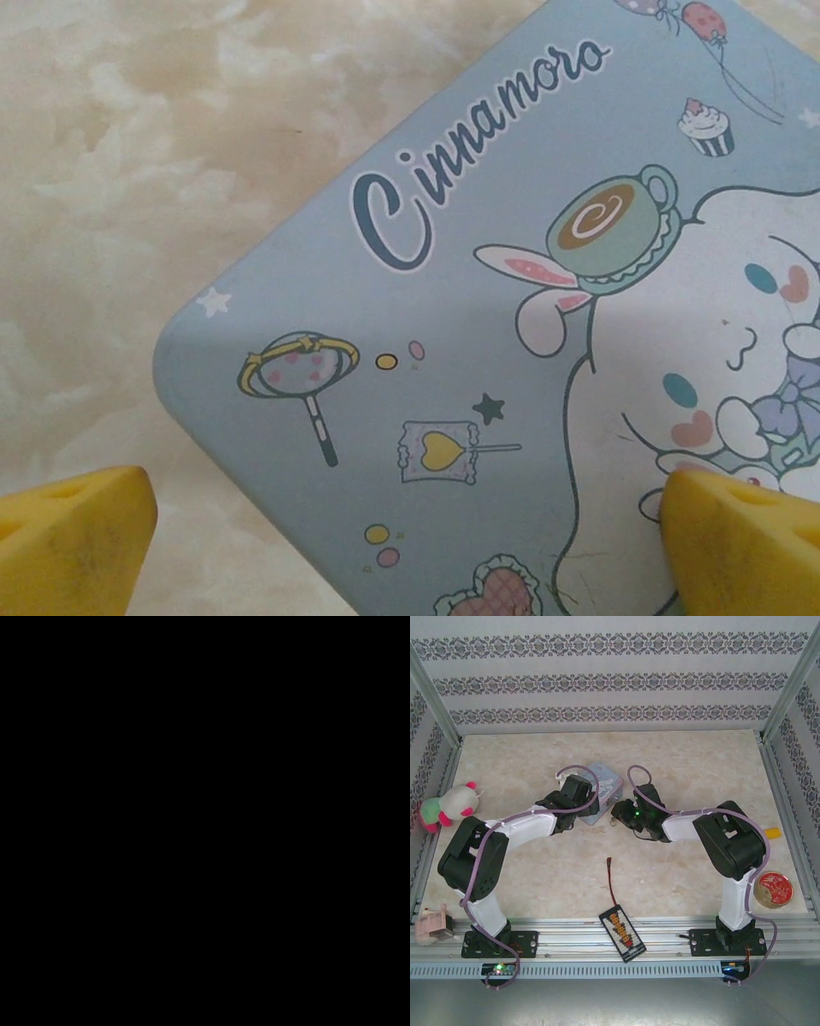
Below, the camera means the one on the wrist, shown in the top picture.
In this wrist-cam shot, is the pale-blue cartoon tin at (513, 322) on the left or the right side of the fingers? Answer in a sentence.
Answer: Aligning the TCP with the pale-blue cartoon tin at (513, 322) requires a shift to the right.
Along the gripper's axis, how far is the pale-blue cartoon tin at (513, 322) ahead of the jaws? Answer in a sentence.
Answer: To be level with the pale-blue cartoon tin at (513, 322), the gripper must still advance 0.7 in.
